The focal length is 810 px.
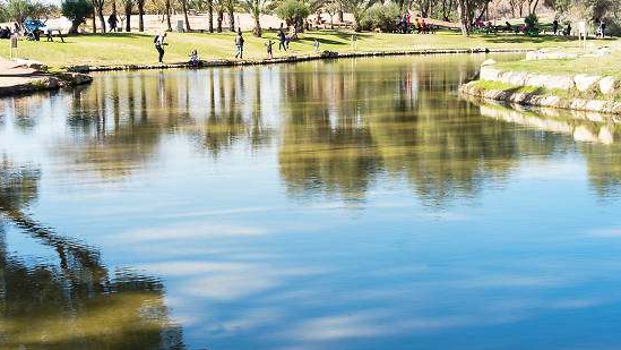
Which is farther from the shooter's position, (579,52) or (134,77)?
(134,77)

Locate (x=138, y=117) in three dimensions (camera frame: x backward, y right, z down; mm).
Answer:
(-18954, -4058, -1361)

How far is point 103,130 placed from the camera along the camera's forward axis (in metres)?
16.6

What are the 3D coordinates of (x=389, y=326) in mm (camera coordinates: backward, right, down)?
(-5680, 548, 1051)

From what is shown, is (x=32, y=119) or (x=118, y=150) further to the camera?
(x=32, y=119)

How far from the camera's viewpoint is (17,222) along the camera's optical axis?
8880 millimetres

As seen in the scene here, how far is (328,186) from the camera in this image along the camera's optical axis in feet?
34.7

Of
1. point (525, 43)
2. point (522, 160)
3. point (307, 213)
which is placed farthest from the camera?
point (525, 43)

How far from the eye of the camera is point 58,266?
717cm

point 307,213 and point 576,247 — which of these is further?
point 307,213

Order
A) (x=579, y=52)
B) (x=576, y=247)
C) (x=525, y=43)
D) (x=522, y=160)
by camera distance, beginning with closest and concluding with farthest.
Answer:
(x=576, y=247)
(x=522, y=160)
(x=579, y=52)
(x=525, y=43)

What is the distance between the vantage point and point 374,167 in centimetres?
1186

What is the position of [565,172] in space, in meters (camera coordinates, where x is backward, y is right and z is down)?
(-11.31, 3.49, -0.03)

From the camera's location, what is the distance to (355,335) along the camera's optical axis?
552 centimetres

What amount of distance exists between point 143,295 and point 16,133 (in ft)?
37.4

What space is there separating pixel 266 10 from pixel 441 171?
58.0 m

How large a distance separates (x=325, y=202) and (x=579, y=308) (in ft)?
13.4

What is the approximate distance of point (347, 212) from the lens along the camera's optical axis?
9078 mm

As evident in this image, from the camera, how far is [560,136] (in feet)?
48.5

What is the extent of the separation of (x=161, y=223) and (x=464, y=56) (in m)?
48.1

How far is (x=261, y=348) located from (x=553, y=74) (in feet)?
55.9

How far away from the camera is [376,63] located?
4417 centimetres

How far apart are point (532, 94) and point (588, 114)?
107 inches
